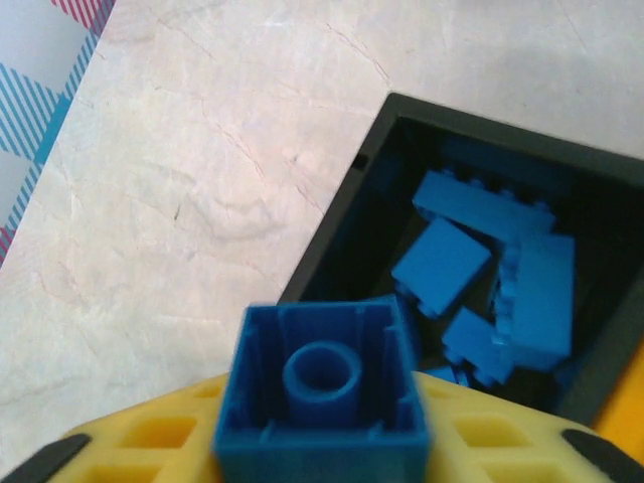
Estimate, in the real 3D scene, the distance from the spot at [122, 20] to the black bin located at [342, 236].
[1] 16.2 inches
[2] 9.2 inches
[1] 16.2 inches
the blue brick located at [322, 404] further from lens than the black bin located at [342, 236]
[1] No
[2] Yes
[1] No
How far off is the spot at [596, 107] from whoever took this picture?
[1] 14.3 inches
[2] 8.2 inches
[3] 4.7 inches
[2] 8.2 inches
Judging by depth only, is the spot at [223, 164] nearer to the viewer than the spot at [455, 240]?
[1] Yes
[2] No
[2] No
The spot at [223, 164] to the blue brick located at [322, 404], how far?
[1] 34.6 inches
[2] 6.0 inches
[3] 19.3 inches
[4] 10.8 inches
[4] 10.8 inches
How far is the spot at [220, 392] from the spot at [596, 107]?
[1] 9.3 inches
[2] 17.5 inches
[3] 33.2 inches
[1] 9.3 inches
